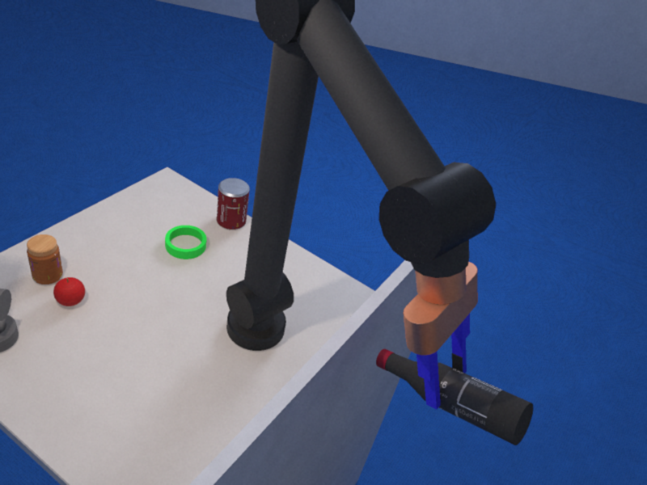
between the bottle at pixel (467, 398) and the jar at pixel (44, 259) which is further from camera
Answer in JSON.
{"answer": "jar"}

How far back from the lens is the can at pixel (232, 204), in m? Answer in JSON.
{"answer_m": 1.42}

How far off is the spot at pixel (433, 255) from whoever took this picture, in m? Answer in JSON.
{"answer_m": 0.65}

